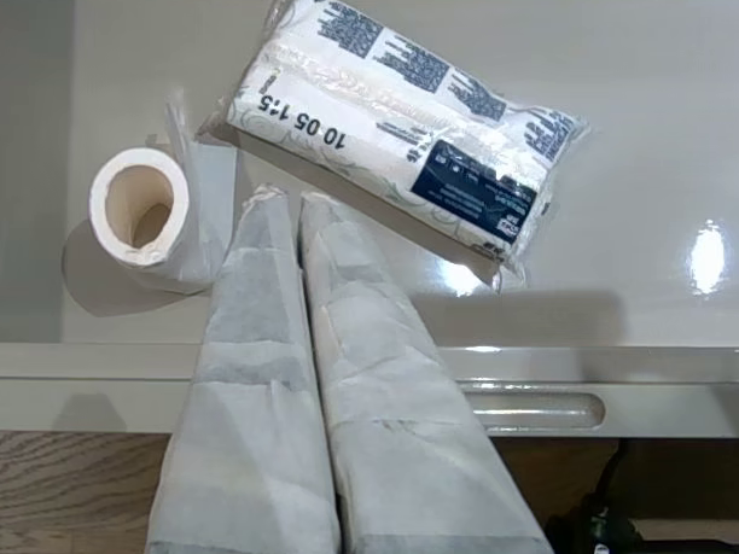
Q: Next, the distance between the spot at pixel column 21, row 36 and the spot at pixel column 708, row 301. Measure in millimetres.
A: 473 mm.
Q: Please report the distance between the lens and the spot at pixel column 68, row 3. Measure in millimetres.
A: 495 mm.
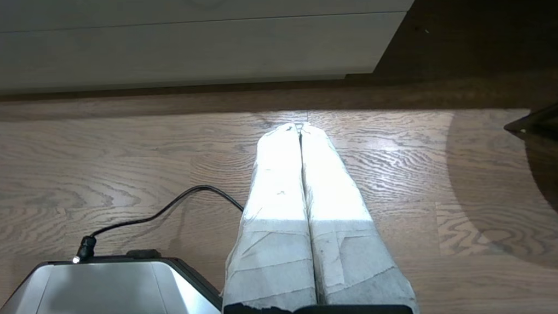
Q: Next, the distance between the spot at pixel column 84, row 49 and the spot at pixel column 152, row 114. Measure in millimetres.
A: 277 mm.
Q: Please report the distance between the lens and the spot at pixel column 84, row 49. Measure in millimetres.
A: 669 mm.
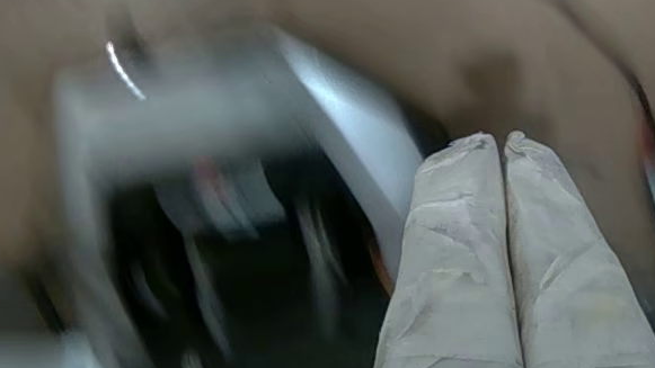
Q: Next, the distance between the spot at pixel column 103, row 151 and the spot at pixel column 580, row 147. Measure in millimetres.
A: 602 mm.
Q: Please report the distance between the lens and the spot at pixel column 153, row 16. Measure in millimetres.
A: 1025 mm.
